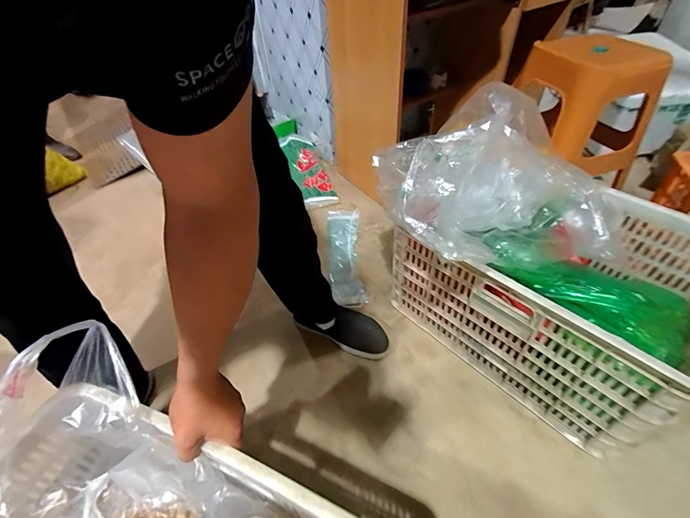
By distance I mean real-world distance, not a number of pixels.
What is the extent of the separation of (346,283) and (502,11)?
0.956 metres

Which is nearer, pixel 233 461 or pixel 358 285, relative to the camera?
pixel 233 461

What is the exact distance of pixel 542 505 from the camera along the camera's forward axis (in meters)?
0.626

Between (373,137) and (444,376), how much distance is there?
69.9 cm

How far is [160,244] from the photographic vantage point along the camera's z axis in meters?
1.128

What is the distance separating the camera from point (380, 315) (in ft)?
3.005

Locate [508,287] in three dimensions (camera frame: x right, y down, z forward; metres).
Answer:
(0.287, 0.049, 0.602)

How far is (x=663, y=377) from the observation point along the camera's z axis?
1.586 feet

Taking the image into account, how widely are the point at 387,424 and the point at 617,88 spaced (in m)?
1.044

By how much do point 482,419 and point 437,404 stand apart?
0.310ft

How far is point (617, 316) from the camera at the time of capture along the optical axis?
631 mm

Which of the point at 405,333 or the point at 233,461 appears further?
the point at 405,333

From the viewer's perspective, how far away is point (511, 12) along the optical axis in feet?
3.369

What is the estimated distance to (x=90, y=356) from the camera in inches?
19.16

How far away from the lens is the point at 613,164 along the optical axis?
41.42 inches

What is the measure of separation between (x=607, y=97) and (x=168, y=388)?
1.416 m

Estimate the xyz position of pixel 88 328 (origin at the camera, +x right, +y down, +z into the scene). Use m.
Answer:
(-0.352, 0.096, 0.473)

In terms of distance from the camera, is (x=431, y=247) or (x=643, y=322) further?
(x=643, y=322)

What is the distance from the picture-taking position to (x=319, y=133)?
1384mm

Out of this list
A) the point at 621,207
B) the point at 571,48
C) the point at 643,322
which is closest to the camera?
the point at 643,322

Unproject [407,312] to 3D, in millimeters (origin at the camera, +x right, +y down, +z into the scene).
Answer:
(164, 141, 908)

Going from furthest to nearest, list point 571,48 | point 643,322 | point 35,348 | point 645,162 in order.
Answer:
1. point 645,162
2. point 571,48
3. point 643,322
4. point 35,348

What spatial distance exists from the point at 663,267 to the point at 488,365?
43.6 cm
